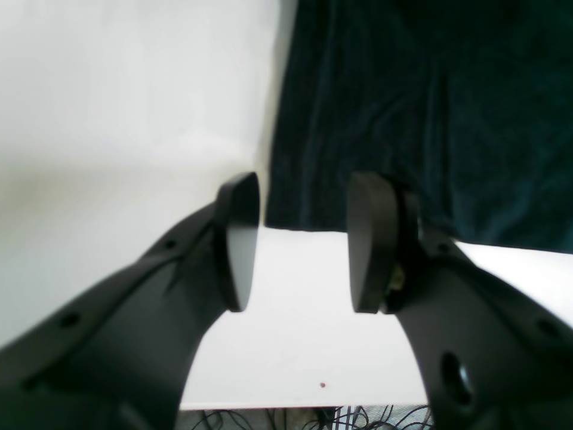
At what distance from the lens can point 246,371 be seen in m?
0.14

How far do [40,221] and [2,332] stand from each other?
4.3 centimetres

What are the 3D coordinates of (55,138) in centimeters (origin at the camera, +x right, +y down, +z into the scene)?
(-8.6, -2.9, 12.7)

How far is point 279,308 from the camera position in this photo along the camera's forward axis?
139mm

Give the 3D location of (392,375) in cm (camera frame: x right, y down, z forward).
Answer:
(4.9, 7.4, 14.6)

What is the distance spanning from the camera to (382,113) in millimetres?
145

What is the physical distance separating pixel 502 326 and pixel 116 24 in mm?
160

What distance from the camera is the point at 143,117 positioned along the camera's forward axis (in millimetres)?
132

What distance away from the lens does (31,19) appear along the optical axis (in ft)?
0.41

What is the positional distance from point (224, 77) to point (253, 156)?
0.03 metres

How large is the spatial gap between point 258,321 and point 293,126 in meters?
0.08

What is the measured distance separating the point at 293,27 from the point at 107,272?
0.412 feet

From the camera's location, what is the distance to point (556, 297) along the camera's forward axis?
16.5cm

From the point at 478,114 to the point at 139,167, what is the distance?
6.16 inches

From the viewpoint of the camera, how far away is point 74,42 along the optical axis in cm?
12.8

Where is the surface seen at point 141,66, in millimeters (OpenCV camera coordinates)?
(-57, -58, 131)

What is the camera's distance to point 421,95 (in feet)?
0.49

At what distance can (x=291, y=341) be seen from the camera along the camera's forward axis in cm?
13.9
